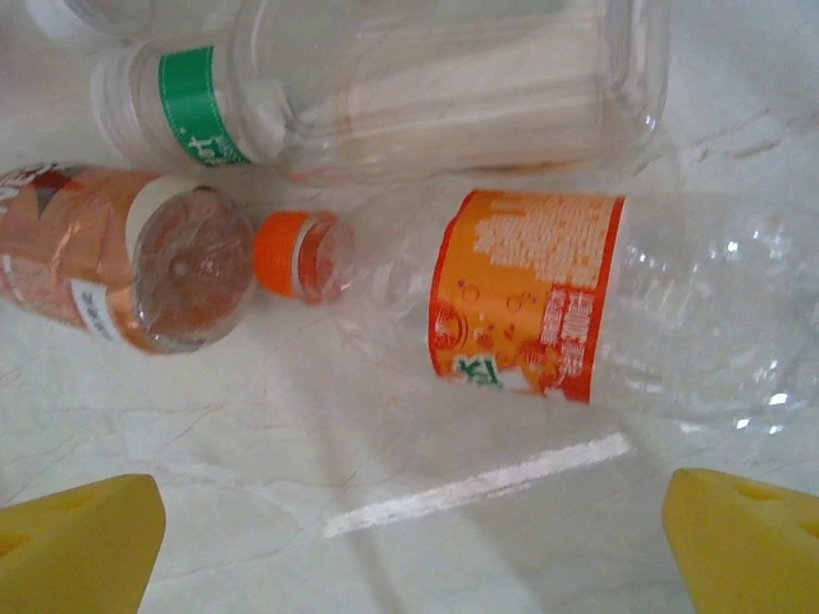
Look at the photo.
If the brown-label bottle at pixel x=129, y=269 tows the orange-label bottle at pixel x=525, y=301 behind it, which way is the pair heading in the image, right or left?
Answer:
left
Is the brown-label bottle at pixel x=129, y=269's pixel x-coordinate greater than half the image width?
Answer:
no
